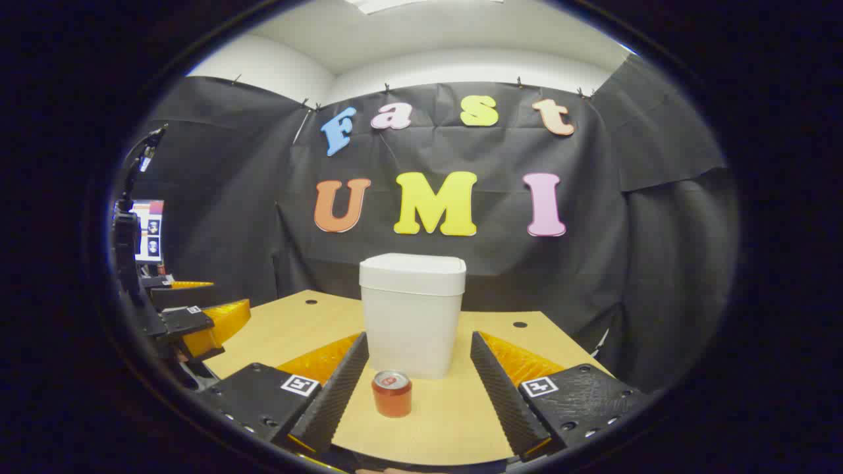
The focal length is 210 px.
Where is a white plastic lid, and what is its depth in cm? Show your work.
Location: (393, 272)
Endpoints: (360, 270), (464, 277)
Apparent size = √((464 − 360)² + (277 − 270)²) = 104 px
True size ≈ 18.7 cm
Depth = focal length × true size ÷ apparent size = 210 × 18.7 ÷ 104 = 37.8 cm
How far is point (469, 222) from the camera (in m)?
0.854
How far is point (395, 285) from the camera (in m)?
0.360
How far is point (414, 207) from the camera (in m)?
0.903
